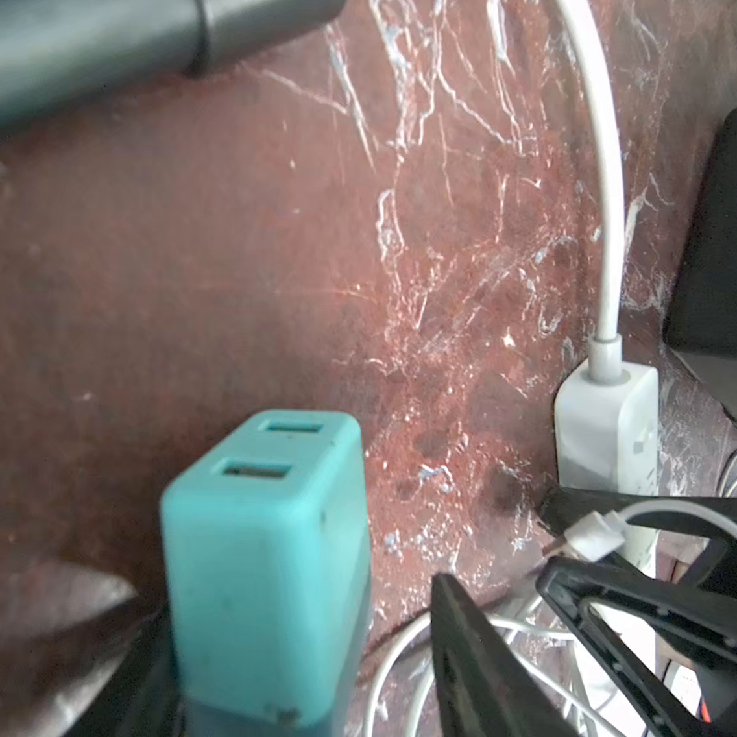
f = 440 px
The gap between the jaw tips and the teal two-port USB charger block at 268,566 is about 0.04 meters.
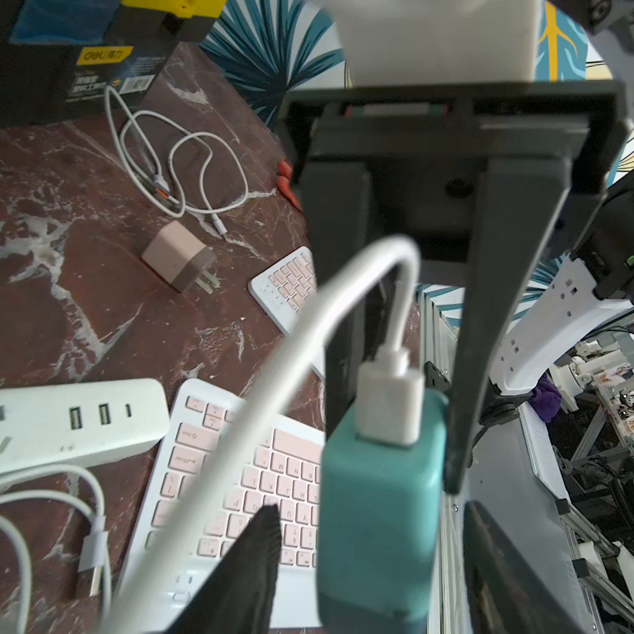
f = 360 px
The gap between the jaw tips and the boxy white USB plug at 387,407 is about 0.04 meters.
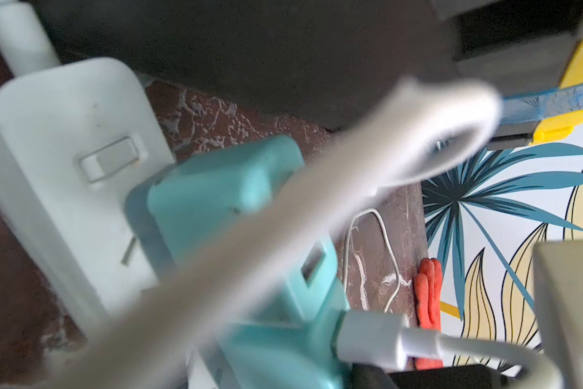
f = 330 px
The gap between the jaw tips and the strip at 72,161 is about 0.07 meters.
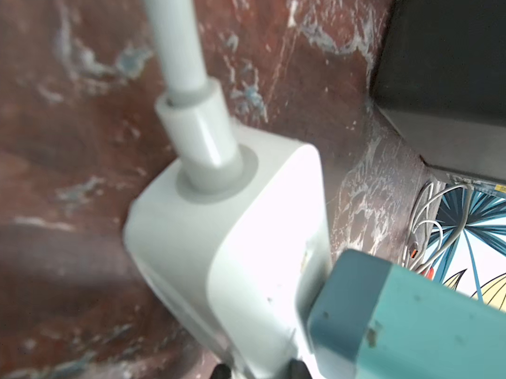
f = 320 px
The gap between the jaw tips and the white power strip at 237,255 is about 0.06 meters.
